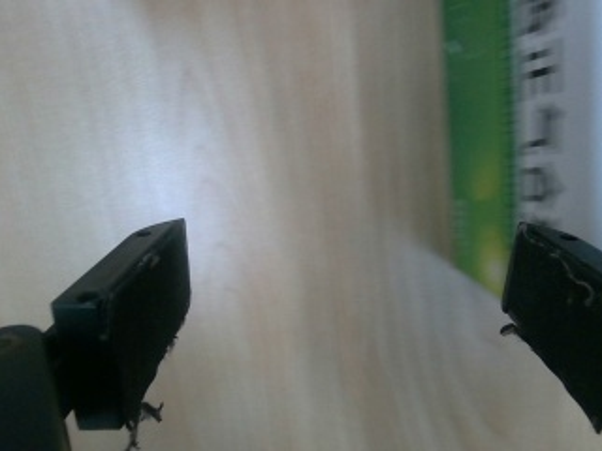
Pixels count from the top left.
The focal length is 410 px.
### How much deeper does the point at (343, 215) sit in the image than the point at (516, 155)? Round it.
roughly 5 cm

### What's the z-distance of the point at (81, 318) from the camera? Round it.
roughly 6 cm

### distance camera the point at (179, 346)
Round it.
roughly 20 cm

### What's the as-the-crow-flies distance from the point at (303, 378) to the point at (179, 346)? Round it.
roughly 6 cm

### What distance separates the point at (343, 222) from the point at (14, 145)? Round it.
roughly 15 cm

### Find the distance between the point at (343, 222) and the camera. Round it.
roughly 19 cm

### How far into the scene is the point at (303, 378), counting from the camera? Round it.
roughly 20 cm

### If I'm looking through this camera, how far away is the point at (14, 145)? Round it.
roughly 18 cm

